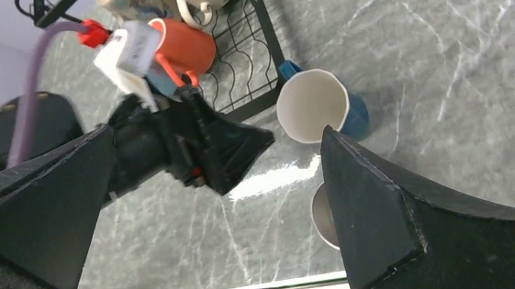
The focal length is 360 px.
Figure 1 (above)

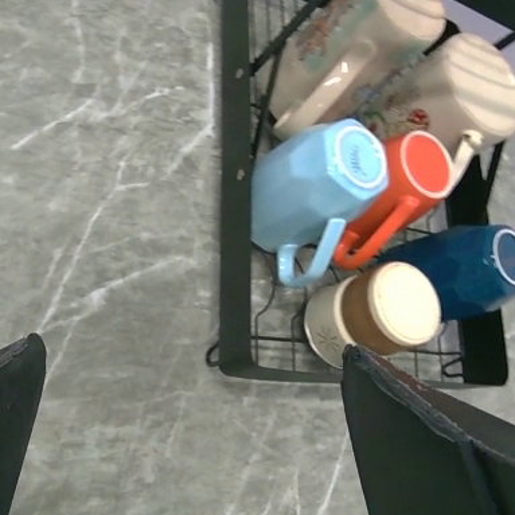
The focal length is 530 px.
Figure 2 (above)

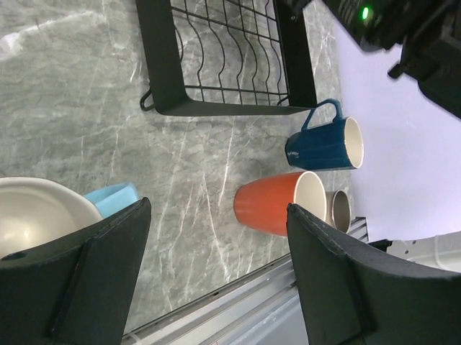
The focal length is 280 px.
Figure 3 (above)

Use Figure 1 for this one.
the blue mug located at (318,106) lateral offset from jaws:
Right by 10.5 centimetres.
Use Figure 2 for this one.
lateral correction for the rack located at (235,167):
Right.
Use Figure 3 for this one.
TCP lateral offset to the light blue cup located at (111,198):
Left by 6.4 centimetres.
